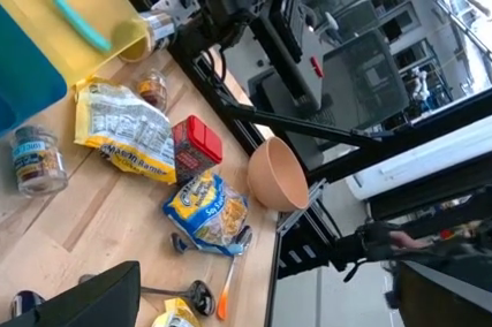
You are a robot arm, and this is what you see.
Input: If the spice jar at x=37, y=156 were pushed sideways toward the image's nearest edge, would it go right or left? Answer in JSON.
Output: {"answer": "left"}
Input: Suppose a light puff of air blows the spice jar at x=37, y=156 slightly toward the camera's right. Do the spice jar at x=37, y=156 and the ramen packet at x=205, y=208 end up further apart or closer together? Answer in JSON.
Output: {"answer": "closer together"}
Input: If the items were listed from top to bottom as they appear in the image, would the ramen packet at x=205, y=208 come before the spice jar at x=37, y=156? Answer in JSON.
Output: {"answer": "no"}
